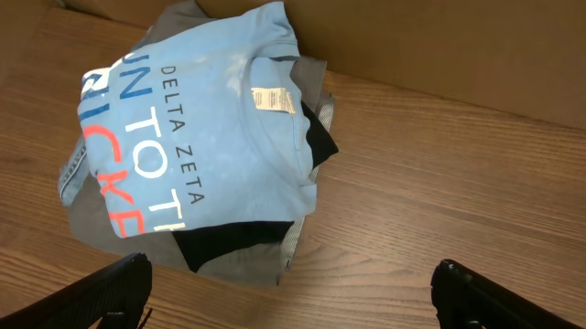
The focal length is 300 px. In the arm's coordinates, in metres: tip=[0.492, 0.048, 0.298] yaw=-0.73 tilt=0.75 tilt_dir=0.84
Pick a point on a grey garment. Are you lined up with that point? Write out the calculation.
Grey garment: at (249, 266)
Spot straight below the gripper: (292, 259)
Error right in the image ≈ -0.048 m
Error up in the image ≈ -0.008 m
Image right, in the arm's axes = (cos(yaw), sin(yaw)) = (cos(-0.73), sin(-0.73)) = (0.745, -0.667)
Image up, in the arm's axes = (-sin(yaw), cos(yaw)) = (0.667, 0.745)
Move = error right × image right + error up × image up = -0.048 × (0.745, -0.667) + (-0.008) × (0.667, 0.745) = (-0.041, 0.026) m
Target = tip + move = (0.492, 0.048) + (-0.041, 0.026) = (0.451, 0.074) m
Distance to move = √((-0.041)² + 0.026²) = 0.049 m
Lined up (within 0.02 m)? 0.049 ≥ 0.02, so no
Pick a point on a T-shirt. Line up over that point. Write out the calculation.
T-shirt: at (200, 158)
Spot straight below the gripper: (292, 259)
Error right in the image ≈ -0.092 m
Error up in the image ≈ 0.096 m
Image right, in the arm's axes = (cos(yaw), sin(yaw)) = (cos(-0.73), sin(-0.73)) = (0.745, -0.667)
Image up, in the arm's axes = (-sin(yaw), cos(yaw)) = (0.667, 0.745)
Move = error right × image right + error up × image up = -0.092 × (0.745, -0.667) + 0.096 × (0.667, 0.745) = (-0.005, 0.133) m
Target = tip + move = (0.492, 0.048) + (-0.005, 0.133) = (0.487, 0.181) m
Distance to move = √((-0.005)² + 0.133²) = 0.133 m
Lined up before the move (within 0.02 m)? 0.133 ≥ 0.02, so no
